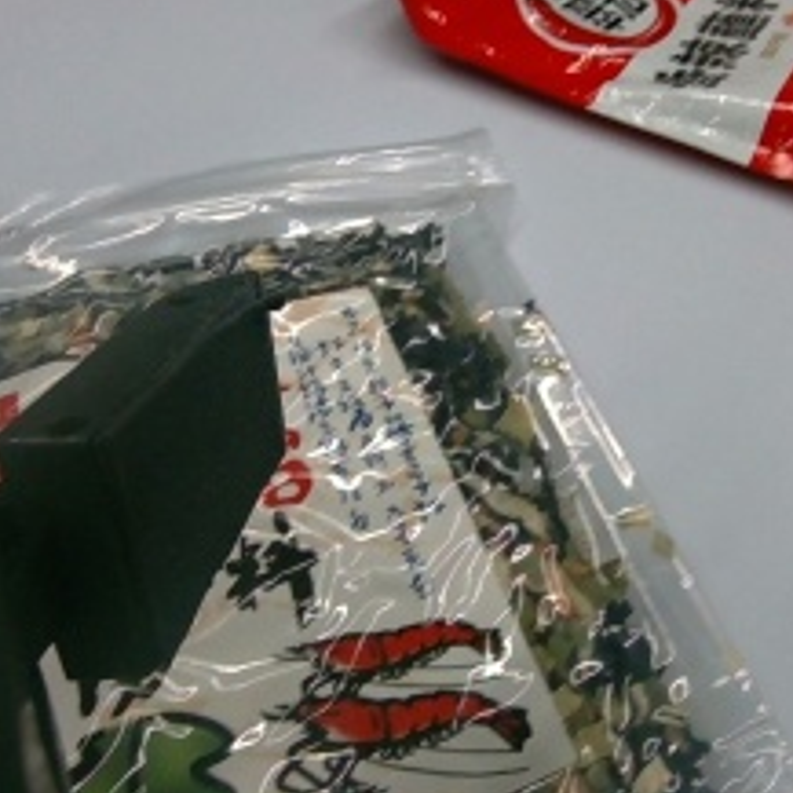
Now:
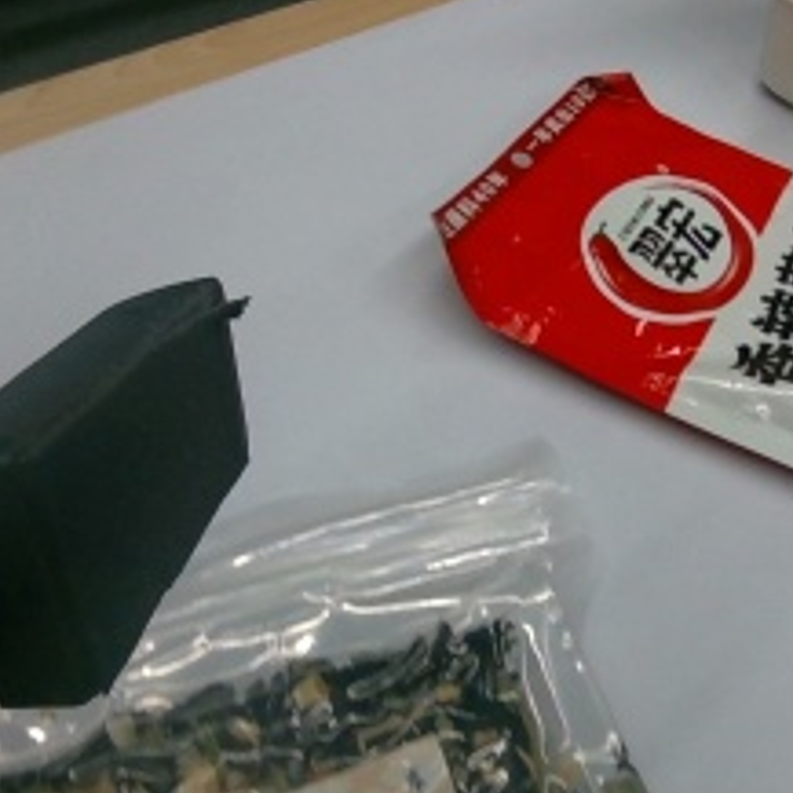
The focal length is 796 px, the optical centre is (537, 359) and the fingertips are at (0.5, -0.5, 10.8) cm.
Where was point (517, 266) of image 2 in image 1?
[458, 5]
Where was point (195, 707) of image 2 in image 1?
[158, 263]
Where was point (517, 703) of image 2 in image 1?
[441, 278]
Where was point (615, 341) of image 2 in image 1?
[546, 63]
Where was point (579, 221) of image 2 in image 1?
out of view
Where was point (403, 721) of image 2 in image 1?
[342, 281]
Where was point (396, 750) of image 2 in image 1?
[334, 294]
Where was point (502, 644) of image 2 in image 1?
[431, 240]
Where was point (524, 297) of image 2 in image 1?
[464, 27]
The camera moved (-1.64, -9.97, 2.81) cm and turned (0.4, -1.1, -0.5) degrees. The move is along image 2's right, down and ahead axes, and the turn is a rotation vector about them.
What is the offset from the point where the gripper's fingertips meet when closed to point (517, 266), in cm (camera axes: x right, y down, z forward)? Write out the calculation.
In image 1: (458, 5)
Lens distortion: small
With the camera's turn undone = (458, 5) rotated by (-0.4, 1.1, 0.5) degrees = (477, 12)
Parallax in y = 12 - 266 = -254 px
Pixels from centre = 12 - 359 = -347 px
Depth = (focal length × move down - pixels from centre × move ahead) / parallax = (796 × (-9.97) - (-347) × 2.81) / (-254) = (-7936.12 - (-975.07)) / (-254) = -6961.05 / (-254) = 27.4 cm
Right of the camera = (x - centre x) × depth / focal length = (517 - 537) × 27.4 / 796 = -0.7 cm
Down from the camera = (y - centre y) × depth / focal length = (266 - 359) × 27.4 / 796 = -3.2 cm
From the fingertips = (right, down, depth) - fingertips = (-0.7, -3.2, 27.4) - (0.5, -0.5, 10.8) = (-1.2, -2.7, 16.6) cm
Between the fingers? no
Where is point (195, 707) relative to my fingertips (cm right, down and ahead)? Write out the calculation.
In image 1: (158, 263)
Lens distortion: small
With the camera's turn undone = (158, 263) rotated by (-0.4, 1.1, 0.5) degrees = (178, 266)
Parallax in y = 266 - 707 = -441 px
Pixels from centre = 266 - 359 = -93 px
Depth = (focal length × move down - pixels from centre × move ahead) / parallax = (796 × (-9.97) - (-93) × 2.81) / (-441) = (-7936.12 - (-261.33)) / (-441) = -7674.79 / (-441) = 17.4 cm
Right of the camera = (x - centre x) × depth / focal length = (195 - 537) × 17.4 / 796 = -7.5 cm
Down from the camera = (y - centre y) × depth / focal length = (707 - 359) × 17.4 / 796 = 7.6 cm
From the fingertips = (right, down, depth) - fingertips = (-7.5, 7.6, 17.4) - (0.5, -0.5, 10.8) = (-8.0, 8.1, 6.6) cm
Between the fingers? no
